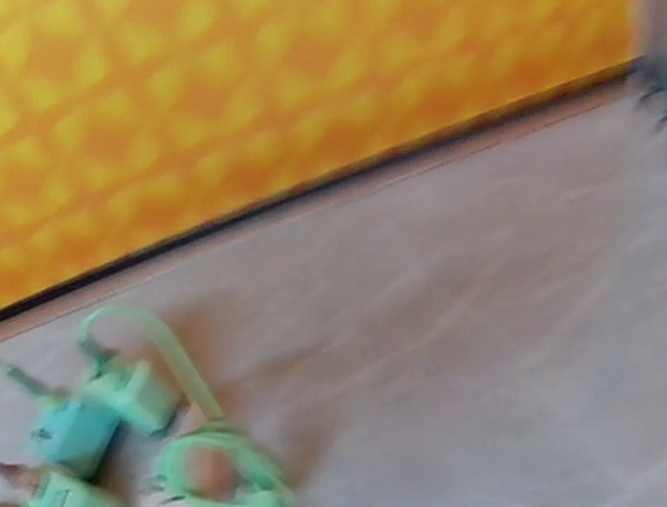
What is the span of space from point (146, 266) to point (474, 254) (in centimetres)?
24.7

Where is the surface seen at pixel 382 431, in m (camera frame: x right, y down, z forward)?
(0.027, 0.095, 0.312)

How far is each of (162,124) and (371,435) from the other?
0.792 feet

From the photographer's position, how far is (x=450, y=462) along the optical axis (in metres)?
0.290

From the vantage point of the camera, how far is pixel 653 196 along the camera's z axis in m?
0.349

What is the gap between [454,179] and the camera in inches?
16.03

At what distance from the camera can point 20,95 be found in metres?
0.344

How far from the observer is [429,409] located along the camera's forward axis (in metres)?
0.312

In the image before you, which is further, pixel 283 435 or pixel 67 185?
pixel 67 185

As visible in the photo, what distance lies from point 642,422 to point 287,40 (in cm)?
30.8

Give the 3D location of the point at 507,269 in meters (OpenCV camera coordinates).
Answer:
(0.105, 0.010, 0.351)

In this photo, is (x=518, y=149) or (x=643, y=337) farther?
(x=518, y=149)

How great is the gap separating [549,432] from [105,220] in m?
0.343

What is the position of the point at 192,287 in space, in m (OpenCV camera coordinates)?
(-0.099, 0.024, 0.417)

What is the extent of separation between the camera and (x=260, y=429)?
332mm

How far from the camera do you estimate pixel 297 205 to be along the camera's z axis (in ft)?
1.466

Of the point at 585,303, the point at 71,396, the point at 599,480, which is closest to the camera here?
the point at 599,480

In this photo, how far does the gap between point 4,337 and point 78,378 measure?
0.109 metres

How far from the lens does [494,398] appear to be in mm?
305

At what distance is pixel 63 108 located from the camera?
36.0cm

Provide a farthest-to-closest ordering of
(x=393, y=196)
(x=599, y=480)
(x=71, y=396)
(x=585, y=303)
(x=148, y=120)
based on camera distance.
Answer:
(x=393, y=196), (x=148, y=120), (x=585, y=303), (x=71, y=396), (x=599, y=480)

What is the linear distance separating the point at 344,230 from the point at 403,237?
0.141 feet
